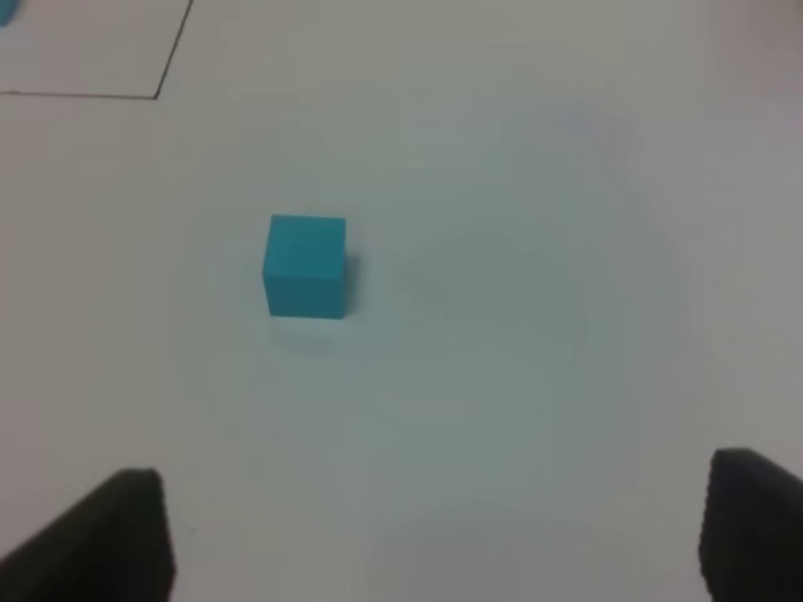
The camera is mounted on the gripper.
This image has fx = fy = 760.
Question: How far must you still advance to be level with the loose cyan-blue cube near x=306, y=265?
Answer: 27.1 cm

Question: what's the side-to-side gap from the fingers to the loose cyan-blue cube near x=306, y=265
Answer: 4.4 cm left

